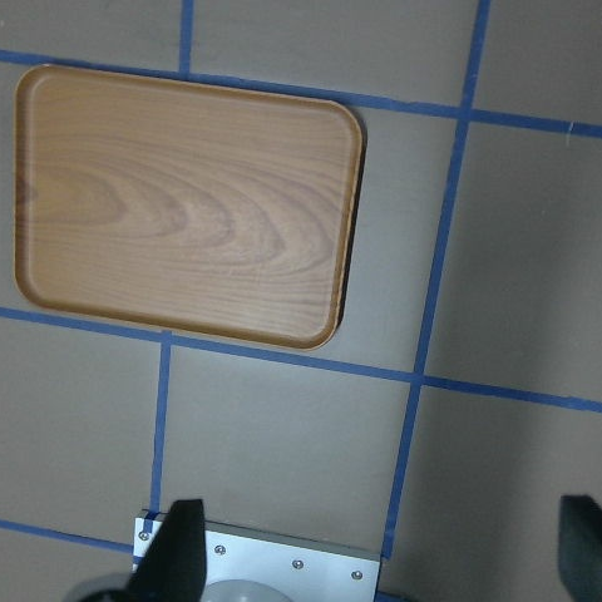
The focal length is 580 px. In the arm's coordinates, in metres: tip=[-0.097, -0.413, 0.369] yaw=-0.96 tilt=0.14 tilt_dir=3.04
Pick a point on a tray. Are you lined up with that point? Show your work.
Tray: at (181, 206)
Spot straight below the gripper: (386, 279)
Error right in the picture ≈ -0.183 m
Error up in the picture ≈ 0.066 m
Picture right, in the arm's axes = (cos(yaw), sin(yaw)) = (cos(-0.96), sin(-0.96)) = (0.574, -0.819)
Picture up, in the arm's axes = (-sin(yaw), cos(yaw)) = (0.819, 0.574)
Move = error right × picture right + error up × picture up = -0.183 × (0.574, -0.819) + 0.066 × (0.819, 0.574) = (-0.051, 0.188) m
New position = tip + move = (-0.097, -0.413) + (-0.051, 0.188) = (-0.148, -0.225) m
Length of the move = √((-0.051)² + 0.188²) = 0.195 m
Lined up (within 0.02 m)? 0.195 ≥ 0.02, so no
